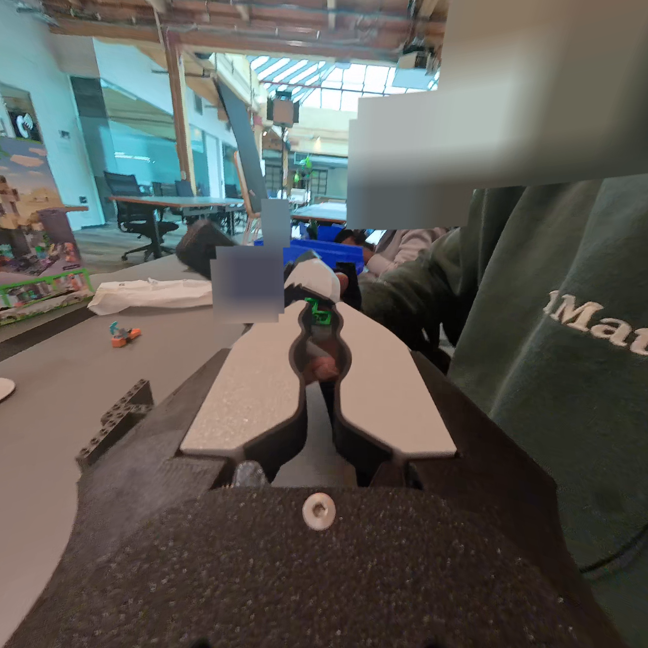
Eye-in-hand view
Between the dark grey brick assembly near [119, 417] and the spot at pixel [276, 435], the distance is 200mm.
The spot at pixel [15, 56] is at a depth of 3749mm.
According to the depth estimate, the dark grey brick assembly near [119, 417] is 203mm from the camera.
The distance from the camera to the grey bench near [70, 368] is 345mm.
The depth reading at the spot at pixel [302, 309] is 116mm.
